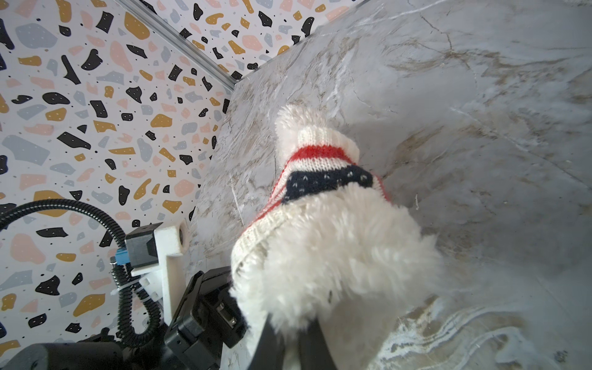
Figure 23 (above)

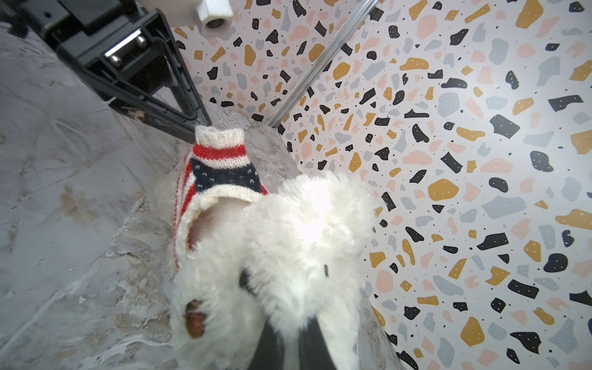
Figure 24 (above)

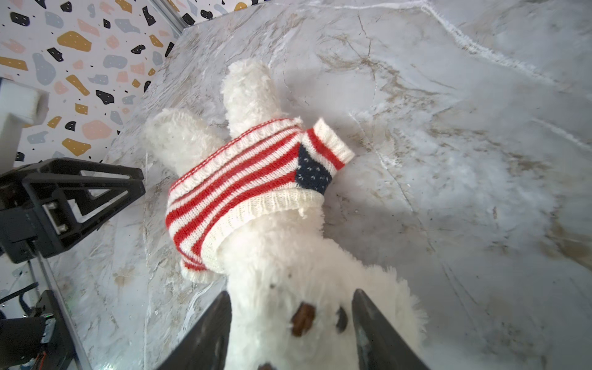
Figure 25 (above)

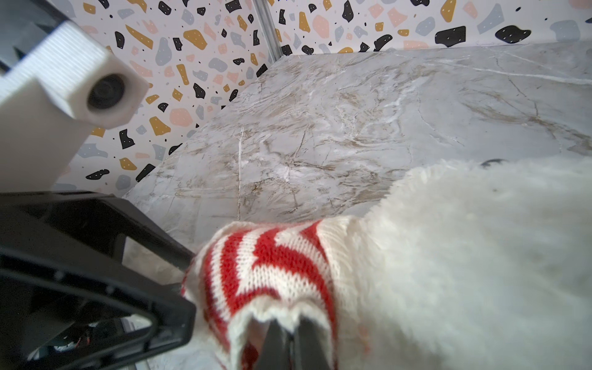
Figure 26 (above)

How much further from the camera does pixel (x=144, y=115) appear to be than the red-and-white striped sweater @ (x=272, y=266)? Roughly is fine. about 18 in
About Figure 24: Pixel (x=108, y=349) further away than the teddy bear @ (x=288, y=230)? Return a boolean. true
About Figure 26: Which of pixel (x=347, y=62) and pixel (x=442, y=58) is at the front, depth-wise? pixel (x=442, y=58)
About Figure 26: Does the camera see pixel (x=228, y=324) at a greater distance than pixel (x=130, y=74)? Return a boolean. false
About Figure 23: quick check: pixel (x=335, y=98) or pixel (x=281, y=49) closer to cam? pixel (x=335, y=98)
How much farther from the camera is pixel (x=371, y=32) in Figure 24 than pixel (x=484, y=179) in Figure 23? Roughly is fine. 19 in
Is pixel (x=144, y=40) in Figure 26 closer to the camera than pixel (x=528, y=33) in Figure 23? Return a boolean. false
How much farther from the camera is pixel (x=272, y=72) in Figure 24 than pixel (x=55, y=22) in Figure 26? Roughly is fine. 26 in
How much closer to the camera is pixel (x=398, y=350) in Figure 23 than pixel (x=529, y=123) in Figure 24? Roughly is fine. 10 in
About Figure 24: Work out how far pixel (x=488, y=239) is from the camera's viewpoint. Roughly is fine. about 20 in
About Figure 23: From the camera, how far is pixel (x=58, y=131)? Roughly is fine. about 20 in
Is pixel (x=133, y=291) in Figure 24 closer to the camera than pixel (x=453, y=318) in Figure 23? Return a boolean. false
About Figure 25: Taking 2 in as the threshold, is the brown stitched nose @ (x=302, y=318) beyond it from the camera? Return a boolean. true
